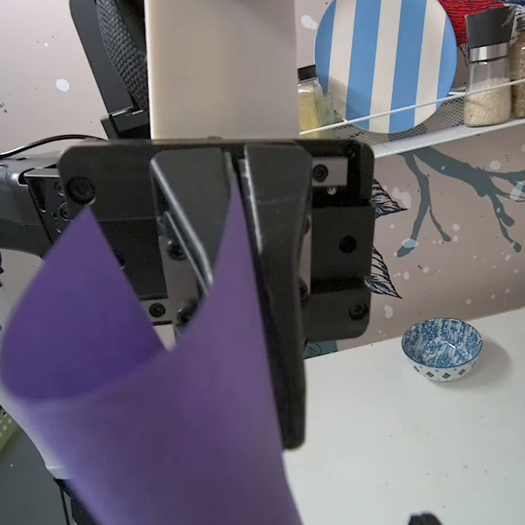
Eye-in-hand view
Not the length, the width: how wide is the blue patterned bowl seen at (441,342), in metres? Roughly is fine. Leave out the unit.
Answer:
0.11
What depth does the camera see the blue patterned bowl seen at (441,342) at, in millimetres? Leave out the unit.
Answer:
676
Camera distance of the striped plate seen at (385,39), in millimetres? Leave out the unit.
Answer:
569
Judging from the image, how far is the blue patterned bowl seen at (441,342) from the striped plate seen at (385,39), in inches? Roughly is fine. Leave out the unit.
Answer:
17
